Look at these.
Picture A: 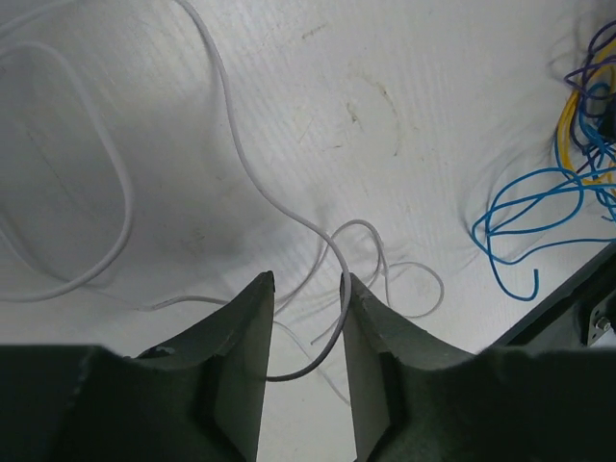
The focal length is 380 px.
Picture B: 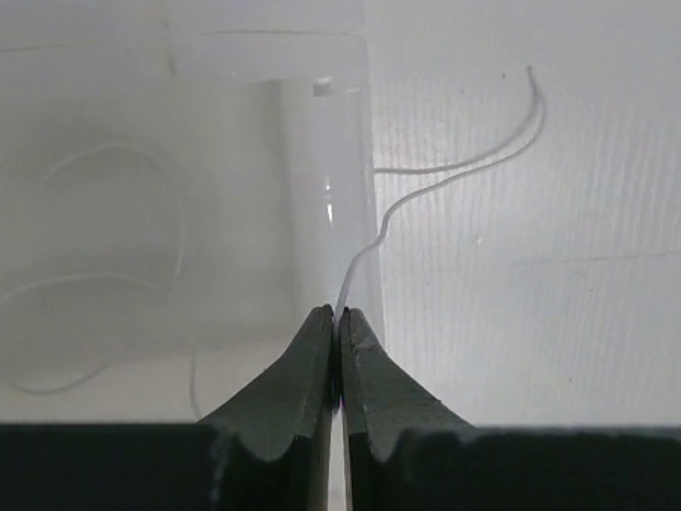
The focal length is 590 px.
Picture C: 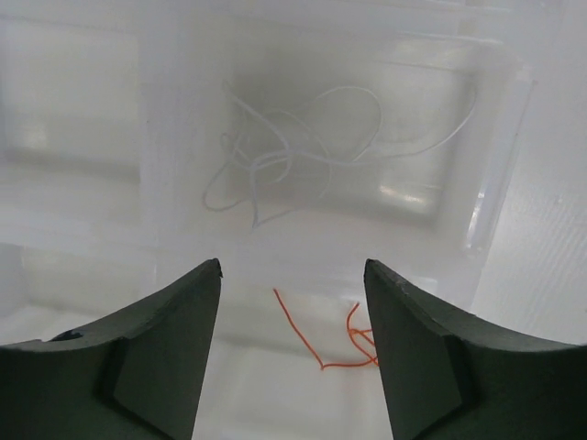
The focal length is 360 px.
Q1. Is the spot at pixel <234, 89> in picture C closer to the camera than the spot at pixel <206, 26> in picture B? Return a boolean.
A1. false

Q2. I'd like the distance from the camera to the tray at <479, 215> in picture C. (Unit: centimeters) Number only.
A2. 22.8

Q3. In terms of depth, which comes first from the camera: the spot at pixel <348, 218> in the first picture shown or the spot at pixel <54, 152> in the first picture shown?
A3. spot at pixel <54, 152> in the first picture shown

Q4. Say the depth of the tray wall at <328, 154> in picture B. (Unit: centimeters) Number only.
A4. 21.2

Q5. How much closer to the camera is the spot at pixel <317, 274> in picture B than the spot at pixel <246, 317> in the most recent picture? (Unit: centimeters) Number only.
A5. 5.3

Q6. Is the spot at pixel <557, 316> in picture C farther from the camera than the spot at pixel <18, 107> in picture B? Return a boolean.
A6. true

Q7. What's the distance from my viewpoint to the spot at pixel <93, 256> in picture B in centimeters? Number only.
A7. 20.8

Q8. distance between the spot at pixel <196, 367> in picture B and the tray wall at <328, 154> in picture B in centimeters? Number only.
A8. 9.6

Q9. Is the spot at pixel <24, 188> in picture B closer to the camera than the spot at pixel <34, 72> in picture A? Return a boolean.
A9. false

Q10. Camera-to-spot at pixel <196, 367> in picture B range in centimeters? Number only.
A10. 22.7

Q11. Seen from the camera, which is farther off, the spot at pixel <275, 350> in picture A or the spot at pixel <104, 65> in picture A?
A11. spot at pixel <275, 350> in picture A

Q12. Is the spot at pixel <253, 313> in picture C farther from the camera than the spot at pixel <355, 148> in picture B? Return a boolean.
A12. true

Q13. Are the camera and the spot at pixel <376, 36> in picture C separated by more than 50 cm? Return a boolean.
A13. false

